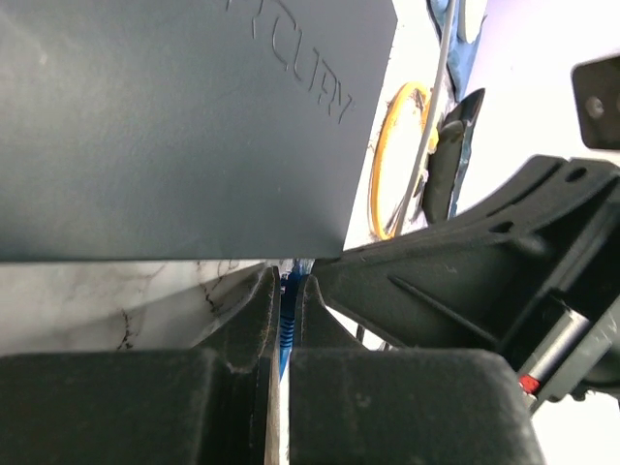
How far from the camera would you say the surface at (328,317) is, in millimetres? 99 millimetres.
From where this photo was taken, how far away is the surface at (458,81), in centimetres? 49.5 centimetres.
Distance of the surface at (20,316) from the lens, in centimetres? 6.9 centimetres.
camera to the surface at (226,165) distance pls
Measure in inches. 2.9 inches.
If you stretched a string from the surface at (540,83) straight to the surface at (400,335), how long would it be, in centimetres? 60.1 centimetres.
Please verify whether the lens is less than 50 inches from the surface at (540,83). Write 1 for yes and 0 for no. 1
